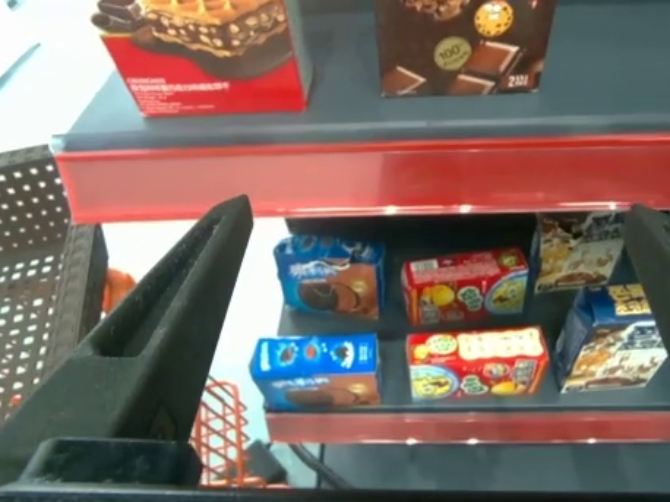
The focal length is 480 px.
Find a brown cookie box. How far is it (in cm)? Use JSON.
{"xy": [505, 63], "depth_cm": 25.5}
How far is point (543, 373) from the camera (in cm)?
53.5
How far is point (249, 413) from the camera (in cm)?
56.8
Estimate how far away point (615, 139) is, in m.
0.247
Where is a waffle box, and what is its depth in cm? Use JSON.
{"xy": [609, 346], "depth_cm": 49.2}
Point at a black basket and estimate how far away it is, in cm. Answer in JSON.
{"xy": [16, 261], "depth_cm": 37.3}
